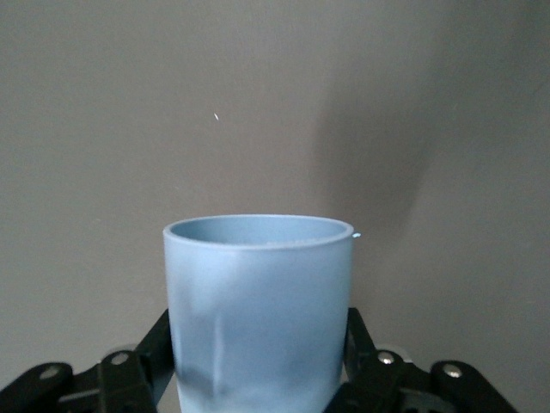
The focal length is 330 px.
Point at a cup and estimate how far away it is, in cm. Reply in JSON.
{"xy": [259, 283], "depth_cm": 10.8}
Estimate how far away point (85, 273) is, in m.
0.327
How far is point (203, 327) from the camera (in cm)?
11.7
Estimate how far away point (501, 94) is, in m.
0.271
